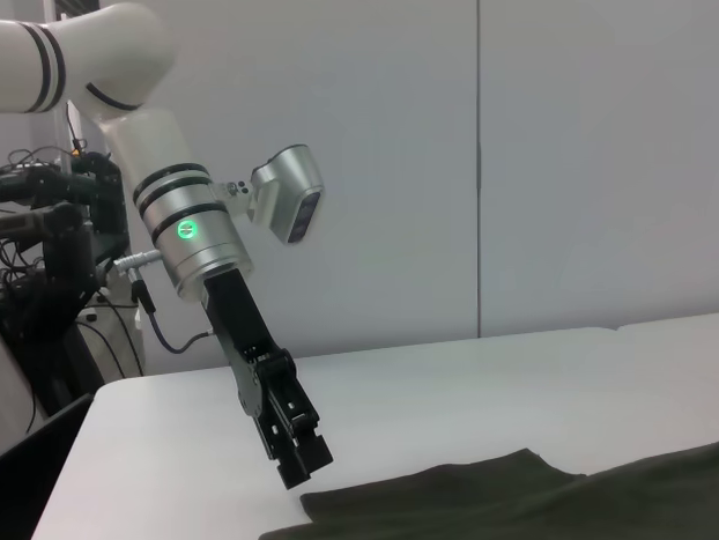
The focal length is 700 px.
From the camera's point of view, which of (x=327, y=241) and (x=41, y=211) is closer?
(x=327, y=241)

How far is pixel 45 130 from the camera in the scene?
94.29 inches

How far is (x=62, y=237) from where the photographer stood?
138.8 centimetres

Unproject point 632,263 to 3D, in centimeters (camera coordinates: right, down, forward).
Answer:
(33.9, -0.9, 87.0)

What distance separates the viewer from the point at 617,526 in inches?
17.82

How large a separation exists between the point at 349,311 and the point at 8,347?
1083 mm

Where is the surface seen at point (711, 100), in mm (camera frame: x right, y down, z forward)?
(415, -200, 830)

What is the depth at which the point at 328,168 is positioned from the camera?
2.557 feet

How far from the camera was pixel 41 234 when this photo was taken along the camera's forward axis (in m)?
1.365

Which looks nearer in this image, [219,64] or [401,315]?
[219,64]

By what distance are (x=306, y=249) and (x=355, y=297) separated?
0.083 m

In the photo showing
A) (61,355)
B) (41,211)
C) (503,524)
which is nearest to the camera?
(503,524)

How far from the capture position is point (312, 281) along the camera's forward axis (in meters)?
0.813

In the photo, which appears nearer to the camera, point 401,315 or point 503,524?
point 503,524

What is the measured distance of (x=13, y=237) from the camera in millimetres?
1376

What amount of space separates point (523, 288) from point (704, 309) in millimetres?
250

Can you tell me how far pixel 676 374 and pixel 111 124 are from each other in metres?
0.572

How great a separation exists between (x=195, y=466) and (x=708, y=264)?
26.52 inches

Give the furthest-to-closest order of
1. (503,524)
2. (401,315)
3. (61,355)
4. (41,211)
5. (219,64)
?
(61,355) > (41,211) > (401,315) > (219,64) > (503,524)

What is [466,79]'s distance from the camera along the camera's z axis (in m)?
0.774

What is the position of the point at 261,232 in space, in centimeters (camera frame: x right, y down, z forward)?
(-11.0, -4.2, 78.7)

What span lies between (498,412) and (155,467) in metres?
0.302

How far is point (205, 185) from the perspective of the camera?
0.496 metres
